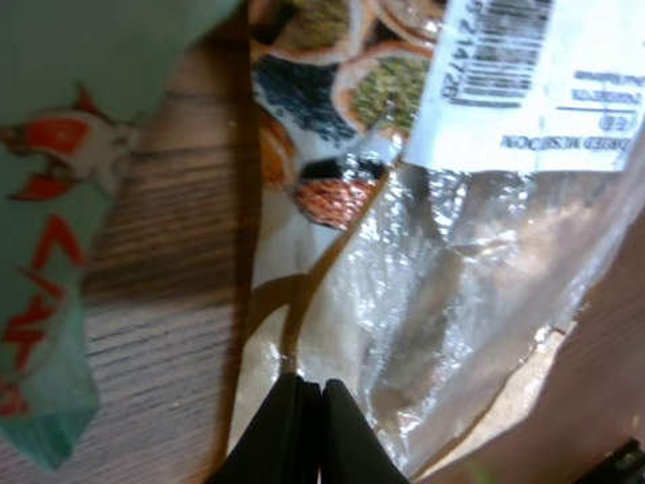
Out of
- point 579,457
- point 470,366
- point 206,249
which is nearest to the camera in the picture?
point 206,249

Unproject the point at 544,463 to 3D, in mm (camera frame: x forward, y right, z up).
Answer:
(290, 148, -147)

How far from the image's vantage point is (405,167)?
7.4 centimetres

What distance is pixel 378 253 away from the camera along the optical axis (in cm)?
8.5

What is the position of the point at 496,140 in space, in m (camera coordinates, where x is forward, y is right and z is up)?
(0.071, 0.028, 0.016)

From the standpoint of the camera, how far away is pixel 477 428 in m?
0.137

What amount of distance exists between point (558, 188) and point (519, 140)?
0.022 meters

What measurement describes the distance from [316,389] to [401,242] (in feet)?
0.112

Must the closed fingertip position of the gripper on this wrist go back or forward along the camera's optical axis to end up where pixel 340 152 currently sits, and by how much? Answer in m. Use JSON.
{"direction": "back", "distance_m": 0.027}

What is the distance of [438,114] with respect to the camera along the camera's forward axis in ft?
0.218

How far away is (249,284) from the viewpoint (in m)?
0.106

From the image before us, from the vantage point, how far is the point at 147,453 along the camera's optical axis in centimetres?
11.4

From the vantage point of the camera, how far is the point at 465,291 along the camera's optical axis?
9.9cm

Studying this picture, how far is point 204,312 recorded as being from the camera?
0.103 meters

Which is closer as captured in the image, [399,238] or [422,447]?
[399,238]

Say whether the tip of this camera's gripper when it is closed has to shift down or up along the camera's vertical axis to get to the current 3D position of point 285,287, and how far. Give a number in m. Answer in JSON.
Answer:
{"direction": "up", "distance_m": 0.025}

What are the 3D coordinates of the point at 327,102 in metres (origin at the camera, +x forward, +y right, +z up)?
(0.063, 0.001, 0.020)

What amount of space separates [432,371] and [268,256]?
0.178 feet

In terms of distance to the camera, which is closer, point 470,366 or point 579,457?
point 470,366

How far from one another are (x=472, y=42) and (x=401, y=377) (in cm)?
7.8

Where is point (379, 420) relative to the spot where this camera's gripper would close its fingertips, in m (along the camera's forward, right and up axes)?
(0.019, 0.018, -0.013)

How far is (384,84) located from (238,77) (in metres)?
0.034

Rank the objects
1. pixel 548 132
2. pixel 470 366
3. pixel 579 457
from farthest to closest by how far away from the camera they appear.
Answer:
pixel 579 457 → pixel 470 366 → pixel 548 132

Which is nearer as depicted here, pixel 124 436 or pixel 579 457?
pixel 124 436

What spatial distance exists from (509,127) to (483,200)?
0.017 meters

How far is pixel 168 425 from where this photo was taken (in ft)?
0.371

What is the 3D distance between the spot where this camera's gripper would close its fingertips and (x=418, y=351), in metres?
0.029
